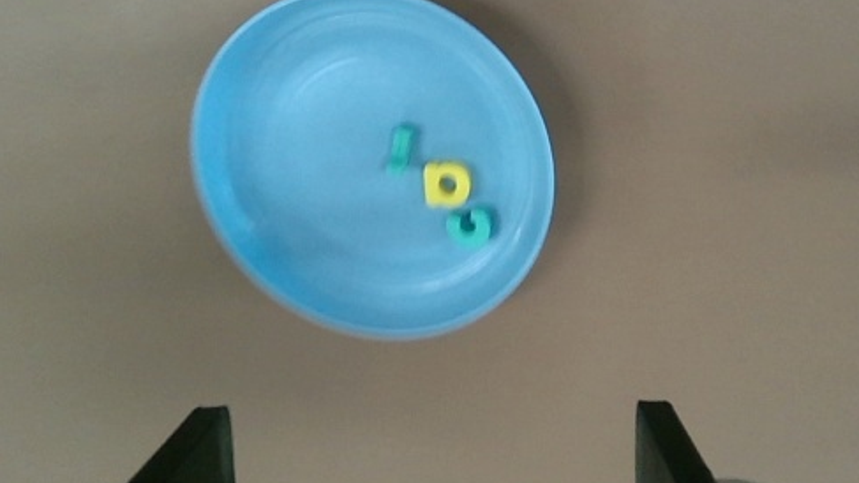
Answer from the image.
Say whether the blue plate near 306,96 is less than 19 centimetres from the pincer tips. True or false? false
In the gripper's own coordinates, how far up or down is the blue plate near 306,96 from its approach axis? up 7.9 centimetres
